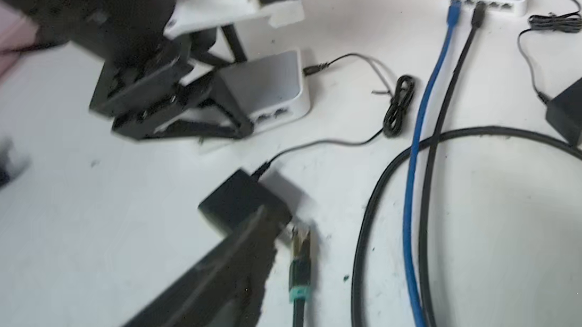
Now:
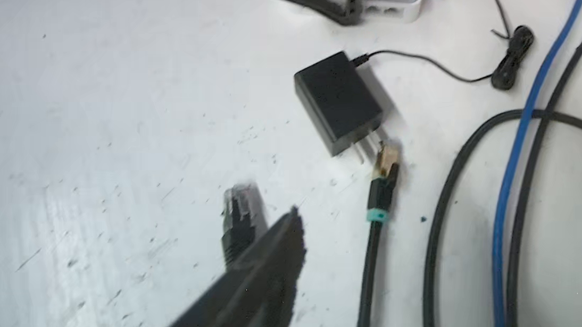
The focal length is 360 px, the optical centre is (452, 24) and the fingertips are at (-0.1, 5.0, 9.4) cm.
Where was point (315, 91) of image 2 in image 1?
[222, 213]
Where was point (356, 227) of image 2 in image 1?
[284, 314]
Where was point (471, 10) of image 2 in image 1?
[358, 83]
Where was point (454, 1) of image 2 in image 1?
[343, 81]
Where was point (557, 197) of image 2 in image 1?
[462, 203]
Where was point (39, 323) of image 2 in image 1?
out of view
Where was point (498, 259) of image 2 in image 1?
[410, 278]
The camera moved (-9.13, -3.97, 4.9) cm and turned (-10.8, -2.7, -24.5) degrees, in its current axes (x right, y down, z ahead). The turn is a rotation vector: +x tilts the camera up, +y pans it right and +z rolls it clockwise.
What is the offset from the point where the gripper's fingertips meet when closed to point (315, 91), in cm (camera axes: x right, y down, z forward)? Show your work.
In image 1: (222, 213)
Lens distortion: small
Corrected for the turn = (222, 213) rotated by (10.8, 2.7, 24.5) degrees = (217, 34)
Shift in x = 217 - 315 = -98 px
Pixels from centre = 217 - 452 = -235 px
Depth = (focal length * move right - pixels from centre * move ahead) / shift = (360 * (-9.13) - (-235) * 4.9) / (-98) = (-3286.8 - (-1151.5)) / (-98) = -2135.3 / (-98) = 21.8 cm
Right of the camera ≈ -8.3 cm
Down from the camera ≈ 3.8 cm
From the fingertips = (right, down, depth) - fingertips = (-8.3, 3.8, 21.8) - (-0.1, 5.0, 9.4) = (-8.2, -1.2, 12.4) cm
Between the fingers? no
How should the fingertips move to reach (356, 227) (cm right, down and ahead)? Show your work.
In image 1: (284, 314)
Lens distortion: small
Corrected for the turn = (284, 314) rotated by (10.8, 2.7, 24.5) degrees = (241, 136)
Shift in x = 241 - 356 = -115 px
Pixels from centre = 241 - 452 = -211 px
Depth = (focal length * move right - pixels from centre * move ahead) / shift = (360 * (-9.13) - (-211) * 4.9) / (-115) = (-3286.8 - (-1033.9)) / (-115) = -2252.9 / (-115) = 19.6 cm
Right of the camera ≈ -5.3 cm
Down from the camera ≈ 10.4 cm
From the fingertips = (right, down, depth) - fingertips = (-5.3, 10.4, 19.6) - (-0.1, 5.0, 9.4) = (-5.2, 5.4, 10.2) cm
Between the fingers? no
